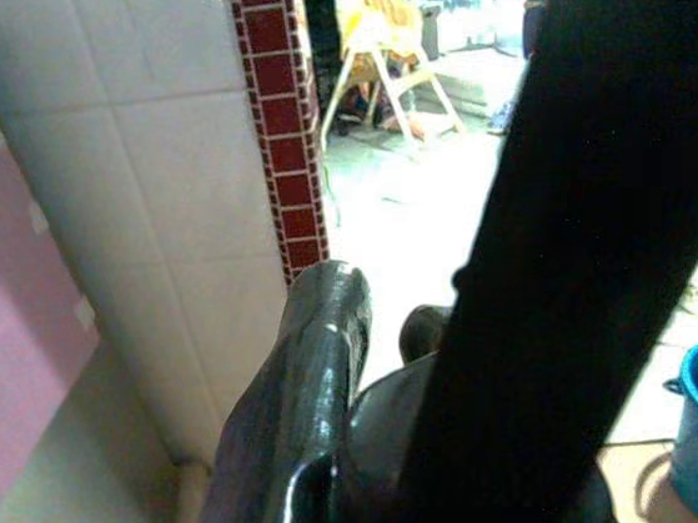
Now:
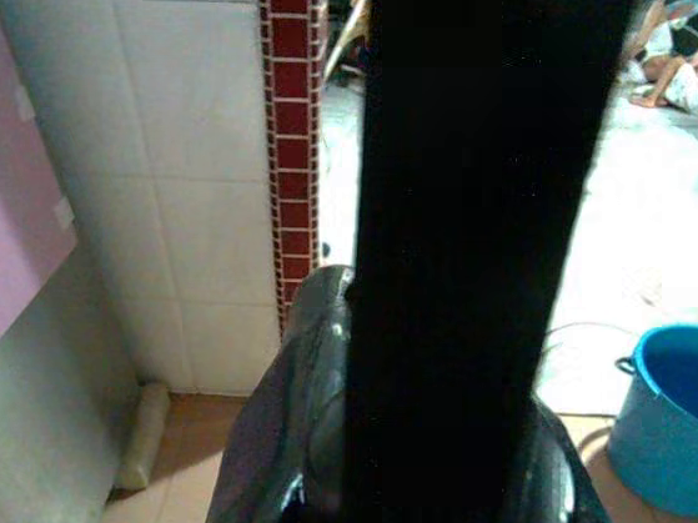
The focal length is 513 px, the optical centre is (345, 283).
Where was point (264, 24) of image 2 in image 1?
[255, 107]
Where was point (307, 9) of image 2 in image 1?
[295, 88]
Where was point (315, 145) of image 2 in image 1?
[319, 212]
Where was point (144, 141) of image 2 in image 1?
[154, 231]
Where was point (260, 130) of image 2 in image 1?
[264, 205]
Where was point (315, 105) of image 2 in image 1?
[314, 174]
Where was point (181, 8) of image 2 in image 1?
[175, 104]
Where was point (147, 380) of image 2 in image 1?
[182, 460]
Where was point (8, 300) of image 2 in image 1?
[36, 411]
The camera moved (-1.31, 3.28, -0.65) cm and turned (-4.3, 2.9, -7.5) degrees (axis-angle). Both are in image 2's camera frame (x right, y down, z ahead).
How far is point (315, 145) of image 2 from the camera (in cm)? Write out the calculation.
Match in image 1: (319, 212)
Lens distortion: small
Corrected for the turn = (319, 212) rotated by (4.3, -2.9, 7.5) degrees = (305, 167)
Disparity in y = 167 − 145 = 22 px
Pixels from centre = 167 − 283 = -116 px
Depth = (focal length × move down − pixels from centre × move ahead) ÷ disparity = (513 × 3.28 − (-116) × (-0.65)) ÷ 22 = (1682.64 − 75.4) ÷ 22 = 1607.24 ÷ 22 = 73.1 cm
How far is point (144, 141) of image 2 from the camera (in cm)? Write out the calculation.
Match in image 1: (154, 231)
Lens distortion: small
Corrected for the turn = (154, 231) rotated by (4.3, -2.9, 7.5) degrees = (133, 163)
Disparity in y = 163 − 141 = 22 px
Pixels from centre = 163 − 283 = -120 px
Depth = (focal length × move down − pixels from centre × move ahead) ÷ disparity = (513 × 3.28 − (-120) × (-0.65)) ÷ 22 = (1682.64 − 78) ÷ 22 = 1604.64 ÷ 22 = 72.9 cm
